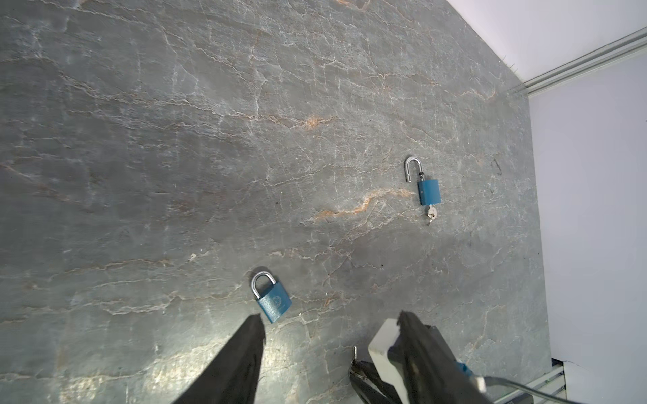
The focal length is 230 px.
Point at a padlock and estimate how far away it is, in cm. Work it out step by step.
Pixel: (275, 302)
Endpoints: (256, 273), (282, 313)
Size in the image = sqrt((282 - 256)^2 + (313 - 273)^2) = 48 px
Actual size ≈ 4.2 cm
Distance = focal length * actual size / size in the image = 230 * 4.2 / 48 = 20.1 cm
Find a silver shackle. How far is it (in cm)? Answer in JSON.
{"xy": [264, 272], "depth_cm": 21.2}
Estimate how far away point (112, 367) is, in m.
0.155
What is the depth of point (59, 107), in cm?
15.6
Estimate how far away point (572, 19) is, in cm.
52.3
